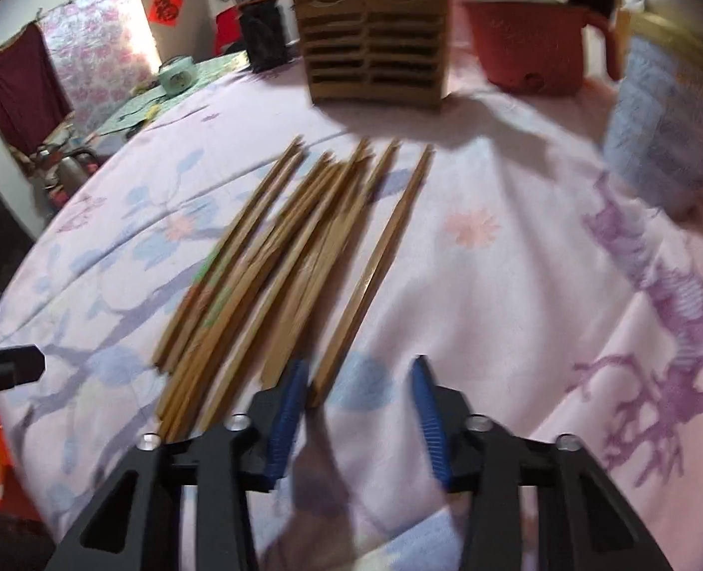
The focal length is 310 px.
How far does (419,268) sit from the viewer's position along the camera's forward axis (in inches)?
6.15

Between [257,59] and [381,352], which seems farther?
[257,59]

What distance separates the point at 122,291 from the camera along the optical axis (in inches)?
6.73

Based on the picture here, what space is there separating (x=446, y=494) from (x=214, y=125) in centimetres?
39.3

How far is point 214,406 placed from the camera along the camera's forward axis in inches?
4.83

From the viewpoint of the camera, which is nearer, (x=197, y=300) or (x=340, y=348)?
(x=340, y=348)

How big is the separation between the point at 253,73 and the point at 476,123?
412 mm

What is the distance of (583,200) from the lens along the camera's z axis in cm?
17.7

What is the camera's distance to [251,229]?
7.35 inches

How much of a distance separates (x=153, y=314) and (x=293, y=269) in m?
0.093

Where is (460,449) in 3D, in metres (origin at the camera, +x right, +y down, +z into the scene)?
(0.028, 0.043, 0.068)

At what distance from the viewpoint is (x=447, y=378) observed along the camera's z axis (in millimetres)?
122

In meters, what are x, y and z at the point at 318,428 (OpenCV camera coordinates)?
(-0.014, 0.059, 0.116)

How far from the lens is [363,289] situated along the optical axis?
15.3 cm

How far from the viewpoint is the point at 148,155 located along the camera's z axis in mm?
289

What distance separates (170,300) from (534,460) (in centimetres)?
19.1

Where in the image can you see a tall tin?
(668, 117)

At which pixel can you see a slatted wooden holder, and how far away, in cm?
[374, 52], 22.5 cm

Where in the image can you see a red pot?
(529,43)

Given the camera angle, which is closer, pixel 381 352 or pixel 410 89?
pixel 381 352
